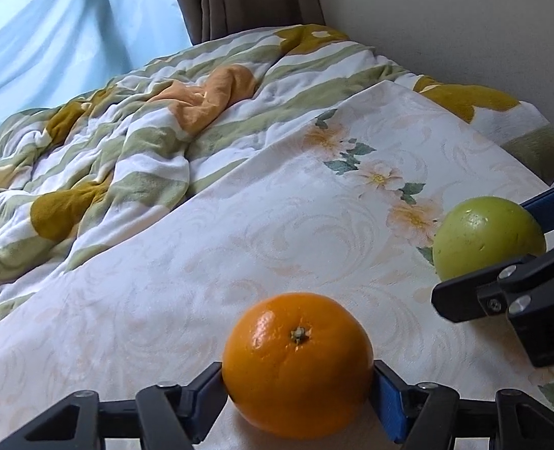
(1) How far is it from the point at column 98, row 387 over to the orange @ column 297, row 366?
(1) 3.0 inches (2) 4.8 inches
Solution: 2
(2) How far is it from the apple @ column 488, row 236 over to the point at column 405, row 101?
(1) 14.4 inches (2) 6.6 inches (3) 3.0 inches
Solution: 2
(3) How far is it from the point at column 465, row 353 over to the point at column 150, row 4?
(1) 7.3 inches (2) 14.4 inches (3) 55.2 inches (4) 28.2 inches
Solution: 3
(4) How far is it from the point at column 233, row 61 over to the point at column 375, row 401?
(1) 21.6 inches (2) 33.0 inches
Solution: 2
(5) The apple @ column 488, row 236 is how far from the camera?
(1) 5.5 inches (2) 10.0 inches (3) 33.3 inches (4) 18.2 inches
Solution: 1
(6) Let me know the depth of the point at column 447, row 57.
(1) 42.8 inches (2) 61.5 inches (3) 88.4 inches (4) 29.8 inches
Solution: 4
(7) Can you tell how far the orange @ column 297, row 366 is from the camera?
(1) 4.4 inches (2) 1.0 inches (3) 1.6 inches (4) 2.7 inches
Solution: 1
